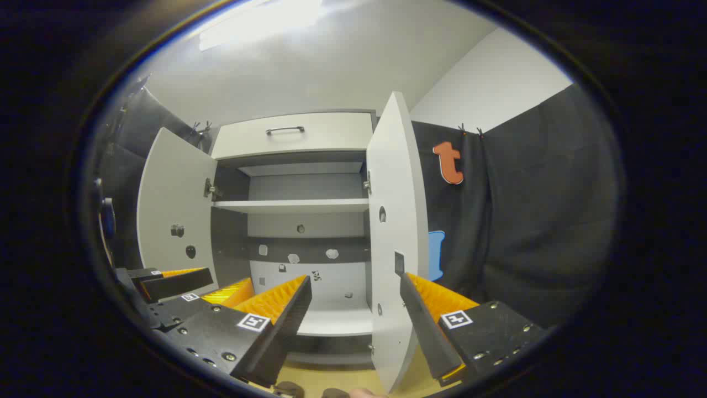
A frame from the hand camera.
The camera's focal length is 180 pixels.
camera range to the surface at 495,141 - 77 centimetres
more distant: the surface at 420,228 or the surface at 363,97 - the surface at 363,97
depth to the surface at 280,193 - 69 centimetres
